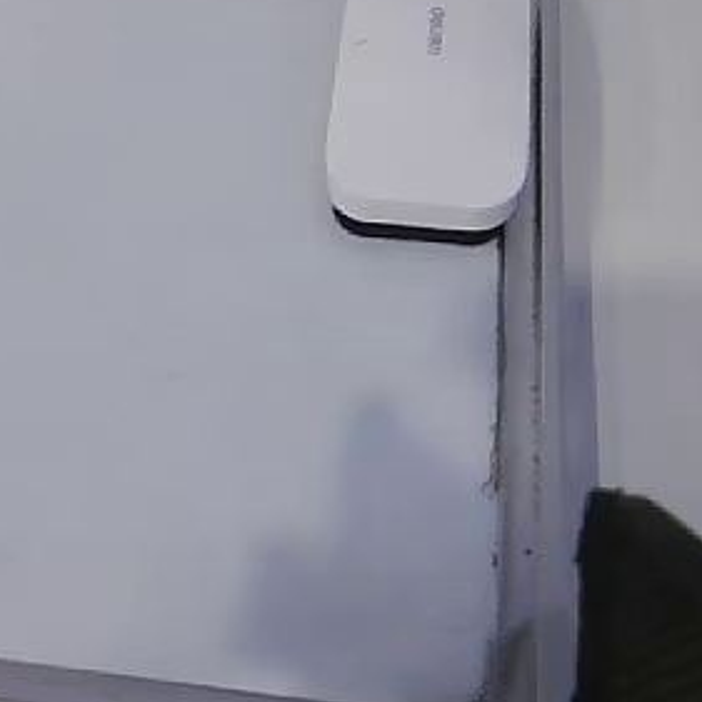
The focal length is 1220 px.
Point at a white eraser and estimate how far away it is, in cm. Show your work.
Location: (435, 63)
Edges: (336, 76), (530, 87)
Size in the image = √((530 − 336)² + (87 − 76)²) = 194 px
Physical size ≈ 6.3 cm
Distance = focal length × physical size / size in the image = 1220 × 6.3 / 194 = 39.6 cm
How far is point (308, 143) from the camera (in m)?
0.414
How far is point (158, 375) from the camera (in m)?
0.360
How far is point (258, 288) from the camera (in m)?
0.379
